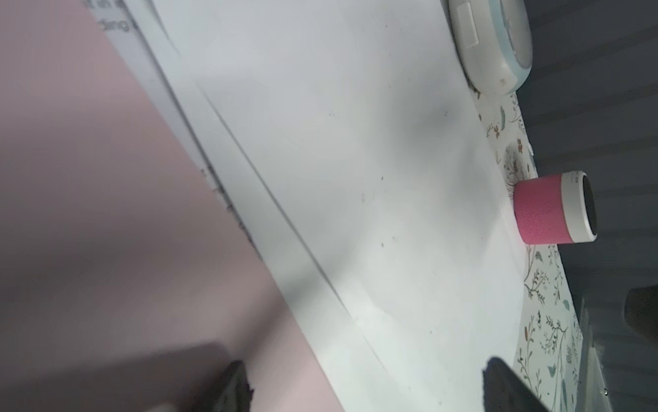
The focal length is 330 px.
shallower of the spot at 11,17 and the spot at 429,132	the spot at 11,17
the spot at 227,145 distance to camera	0.113 m
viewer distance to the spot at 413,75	0.201 m
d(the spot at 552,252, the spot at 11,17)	0.469 m
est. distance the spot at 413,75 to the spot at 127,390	0.191 m
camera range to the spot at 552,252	0.385 m
